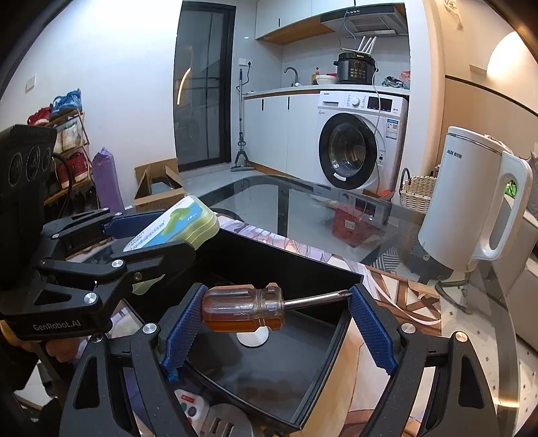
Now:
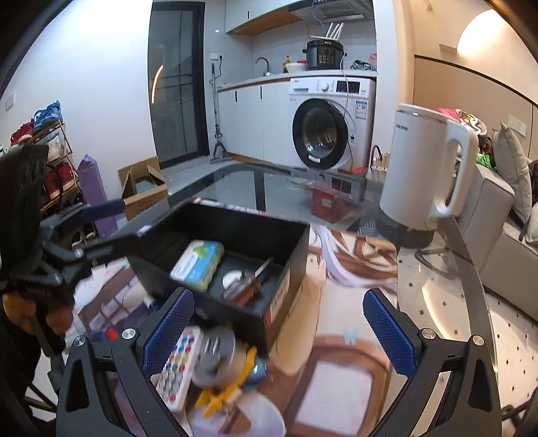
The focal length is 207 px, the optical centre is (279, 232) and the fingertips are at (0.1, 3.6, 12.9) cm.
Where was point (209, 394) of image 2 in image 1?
out of view
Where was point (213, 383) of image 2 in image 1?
out of view
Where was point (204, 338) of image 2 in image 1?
[209, 413]
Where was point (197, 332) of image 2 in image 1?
[201, 405]
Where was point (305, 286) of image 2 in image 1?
[342, 346]
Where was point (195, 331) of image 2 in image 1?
[198, 401]
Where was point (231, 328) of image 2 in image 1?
[247, 414]
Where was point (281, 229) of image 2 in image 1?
[325, 275]
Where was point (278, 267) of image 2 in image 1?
[316, 321]
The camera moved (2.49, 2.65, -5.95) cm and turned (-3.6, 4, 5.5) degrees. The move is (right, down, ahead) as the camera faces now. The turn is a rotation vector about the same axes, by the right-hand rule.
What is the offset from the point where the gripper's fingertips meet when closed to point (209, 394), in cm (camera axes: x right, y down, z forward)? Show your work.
Same point in image 1: out of view, so can't triangulate
Estimated depth ≈ 12.6 cm
Right of the camera ≈ -5.8 cm
Down from the camera ≈ 13.5 cm
From the fingertips = (right, down, depth) − fingertips = (-5.8, 13.5, 12.6) − (0.1, 3.6, 12.9) = (-5.9, 9.9, -0.3) cm
Between the fingers? no
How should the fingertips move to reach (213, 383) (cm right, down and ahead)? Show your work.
Same point in image 1: out of view, so can't triangulate
Estimated depth ≈ 12.0 cm
Right of the camera ≈ -5.0 cm
Down from the camera ≈ 11.4 cm
From the fingertips = (right, down, depth) − fingertips = (-5.0, 11.4, 12.0) − (0.1, 3.6, 12.9) = (-5.1, 7.8, -0.9) cm
Between the fingers? no
